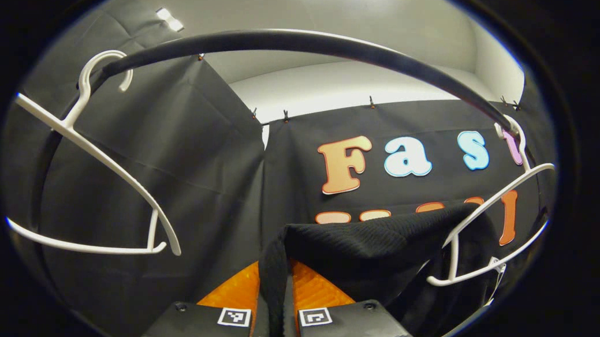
Relative to the camera, the spot at pixel [153, 255] sits at a depth of 363 mm.
Looking through the camera, the spot at pixel [265, 194] is about 955 mm away.
The distance from the camera to the spot at pixel [267, 147] comes out to 1129 mm.
The spot at pixel [275, 289] sits 82 mm from the camera.
The depth of the spot at pixel [407, 209] is 630 mm.
